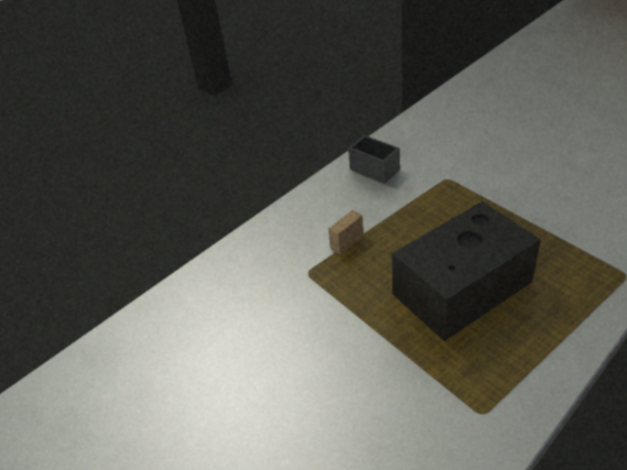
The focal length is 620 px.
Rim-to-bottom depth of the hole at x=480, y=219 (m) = 0.006
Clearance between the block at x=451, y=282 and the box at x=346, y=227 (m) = 0.105
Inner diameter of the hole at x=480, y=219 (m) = 0.023
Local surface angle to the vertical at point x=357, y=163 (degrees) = 0
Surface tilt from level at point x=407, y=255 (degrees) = 1
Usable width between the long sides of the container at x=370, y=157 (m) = 0.038
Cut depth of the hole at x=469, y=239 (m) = 0.008
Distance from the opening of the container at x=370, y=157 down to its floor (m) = 0.040
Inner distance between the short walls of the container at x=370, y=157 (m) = 0.064
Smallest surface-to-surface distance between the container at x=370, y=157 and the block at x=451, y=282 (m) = 0.194
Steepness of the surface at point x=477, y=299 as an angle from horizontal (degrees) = 90
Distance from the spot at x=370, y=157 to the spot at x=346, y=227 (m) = 0.169
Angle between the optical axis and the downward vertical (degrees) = 48
